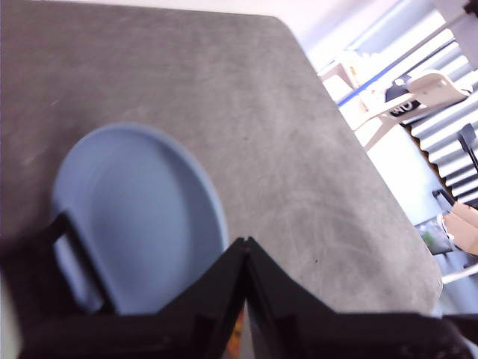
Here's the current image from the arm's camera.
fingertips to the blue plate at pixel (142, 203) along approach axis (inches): 8.0
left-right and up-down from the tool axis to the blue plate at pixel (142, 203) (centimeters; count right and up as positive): (-10.3, -7.0)
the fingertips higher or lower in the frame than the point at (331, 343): higher
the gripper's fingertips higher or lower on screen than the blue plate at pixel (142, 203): lower
